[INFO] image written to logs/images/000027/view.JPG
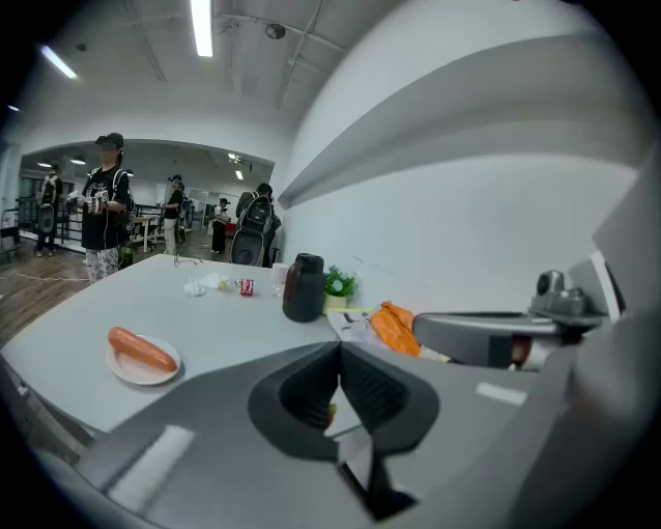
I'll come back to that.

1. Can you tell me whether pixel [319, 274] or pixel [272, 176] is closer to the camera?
Pixel [319, 274].
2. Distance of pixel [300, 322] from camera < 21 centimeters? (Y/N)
N.
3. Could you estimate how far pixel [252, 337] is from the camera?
34.5 centimeters.
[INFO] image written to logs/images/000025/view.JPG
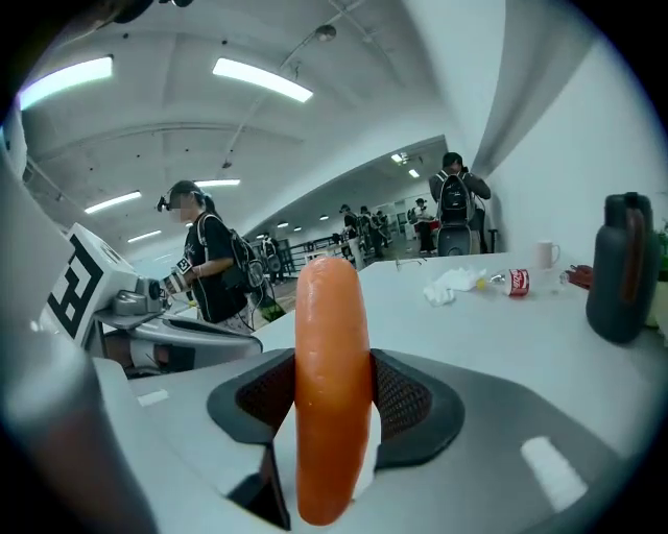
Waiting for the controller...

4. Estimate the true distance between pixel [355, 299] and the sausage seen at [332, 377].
5.0 centimeters.
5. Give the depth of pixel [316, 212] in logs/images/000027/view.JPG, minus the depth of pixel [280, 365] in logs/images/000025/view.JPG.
96.8 centimeters.
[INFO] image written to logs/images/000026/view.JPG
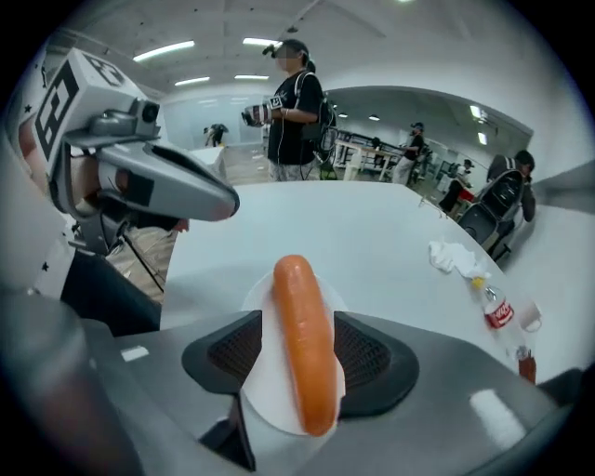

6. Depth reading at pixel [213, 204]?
9.1 centimeters.
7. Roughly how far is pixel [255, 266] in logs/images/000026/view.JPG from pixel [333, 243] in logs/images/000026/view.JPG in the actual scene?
14.5 centimeters.
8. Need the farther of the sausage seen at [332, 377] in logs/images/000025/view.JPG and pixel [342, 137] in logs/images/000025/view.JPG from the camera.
Pixel [342, 137] in logs/images/000025/view.JPG.
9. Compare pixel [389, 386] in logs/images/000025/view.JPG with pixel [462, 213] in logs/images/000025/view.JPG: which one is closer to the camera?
Pixel [389, 386] in logs/images/000025/view.JPG.
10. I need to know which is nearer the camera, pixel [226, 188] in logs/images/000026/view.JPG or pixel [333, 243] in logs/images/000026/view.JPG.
Pixel [226, 188] in logs/images/000026/view.JPG.
